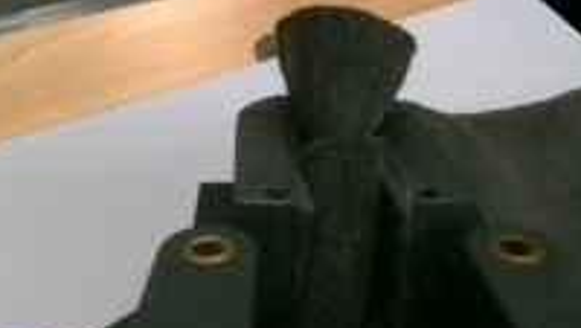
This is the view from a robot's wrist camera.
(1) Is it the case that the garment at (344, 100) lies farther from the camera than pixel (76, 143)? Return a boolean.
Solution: false
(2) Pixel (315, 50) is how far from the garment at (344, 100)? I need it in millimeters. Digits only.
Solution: 10
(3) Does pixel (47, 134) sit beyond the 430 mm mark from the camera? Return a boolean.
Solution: false
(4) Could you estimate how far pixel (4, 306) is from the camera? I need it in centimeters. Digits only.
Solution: 27.3
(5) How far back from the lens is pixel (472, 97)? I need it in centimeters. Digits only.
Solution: 44.8
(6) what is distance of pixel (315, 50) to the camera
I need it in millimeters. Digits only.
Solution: 105
